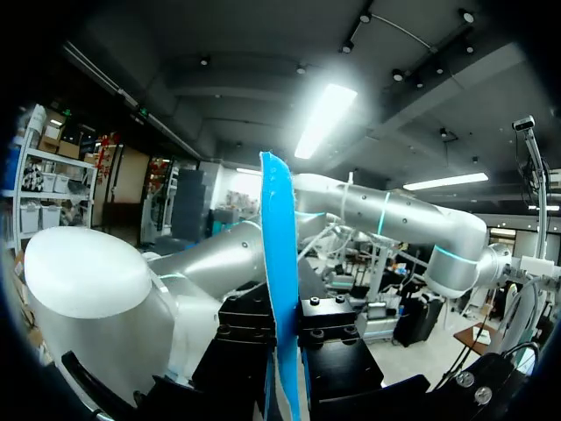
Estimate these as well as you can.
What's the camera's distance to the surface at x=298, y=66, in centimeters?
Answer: 159.0 centimeters
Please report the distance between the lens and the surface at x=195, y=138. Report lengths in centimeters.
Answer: 345.6 centimeters
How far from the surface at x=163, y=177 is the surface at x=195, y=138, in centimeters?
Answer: 111.6 centimeters
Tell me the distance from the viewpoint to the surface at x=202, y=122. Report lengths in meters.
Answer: 3.386 meters
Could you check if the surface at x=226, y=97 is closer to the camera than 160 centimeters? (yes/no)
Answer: no
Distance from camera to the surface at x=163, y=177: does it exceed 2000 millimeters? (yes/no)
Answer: yes
